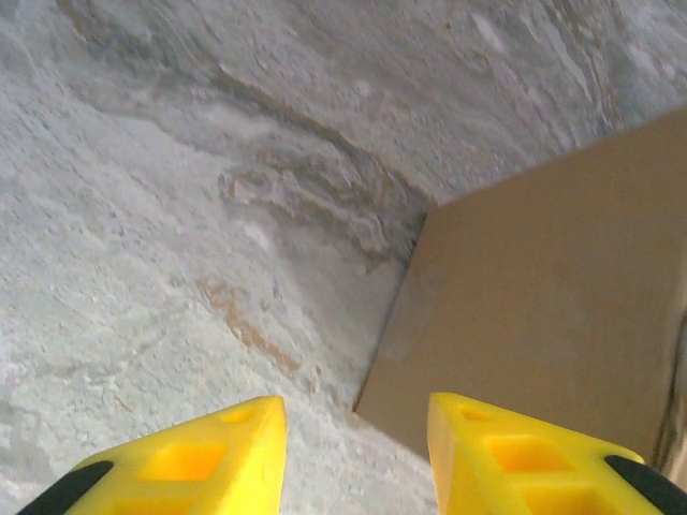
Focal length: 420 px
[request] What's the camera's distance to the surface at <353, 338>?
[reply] 24.5 cm
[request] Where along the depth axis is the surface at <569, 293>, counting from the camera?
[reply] 14.9 cm
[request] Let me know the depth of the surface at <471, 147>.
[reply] 28.7 cm
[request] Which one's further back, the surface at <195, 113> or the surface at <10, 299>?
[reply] the surface at <195, 113>
